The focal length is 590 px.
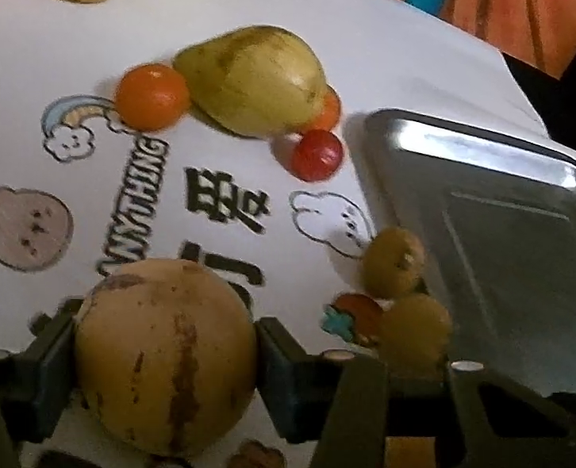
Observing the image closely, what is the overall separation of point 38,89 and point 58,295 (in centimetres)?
11.6

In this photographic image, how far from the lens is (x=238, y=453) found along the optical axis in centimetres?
16.5

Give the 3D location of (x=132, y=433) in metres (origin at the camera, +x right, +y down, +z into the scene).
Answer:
(-0.034, 0.047, 0.128)

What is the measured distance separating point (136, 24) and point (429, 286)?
0.728 ft

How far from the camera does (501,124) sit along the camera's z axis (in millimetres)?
429

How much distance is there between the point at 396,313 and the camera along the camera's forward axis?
0.681ft

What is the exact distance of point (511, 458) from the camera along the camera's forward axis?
7.2 cm

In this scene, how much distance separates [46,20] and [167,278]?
223 mm

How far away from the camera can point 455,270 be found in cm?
27.1

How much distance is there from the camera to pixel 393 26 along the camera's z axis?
1.659ft

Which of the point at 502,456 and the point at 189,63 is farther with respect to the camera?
the point at 189,63

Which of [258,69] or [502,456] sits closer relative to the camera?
[502,456]

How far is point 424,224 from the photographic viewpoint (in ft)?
0.944

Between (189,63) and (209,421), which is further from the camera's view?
(189,63)

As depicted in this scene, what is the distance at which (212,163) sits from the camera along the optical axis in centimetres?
25.7

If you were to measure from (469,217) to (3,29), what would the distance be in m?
0.267

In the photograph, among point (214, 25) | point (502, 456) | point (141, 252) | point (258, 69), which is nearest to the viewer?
point (502, 456)

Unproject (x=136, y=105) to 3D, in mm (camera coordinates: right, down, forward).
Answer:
(-64, -55, 240)

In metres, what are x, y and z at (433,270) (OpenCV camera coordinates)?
(0.064, 0.017, 0.254)

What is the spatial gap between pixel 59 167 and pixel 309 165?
0.112m

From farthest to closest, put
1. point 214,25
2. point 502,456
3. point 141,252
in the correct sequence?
point 214,25 > point 141,252 > point 502,456

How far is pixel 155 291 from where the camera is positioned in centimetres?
13.1

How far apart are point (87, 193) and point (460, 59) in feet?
1.363
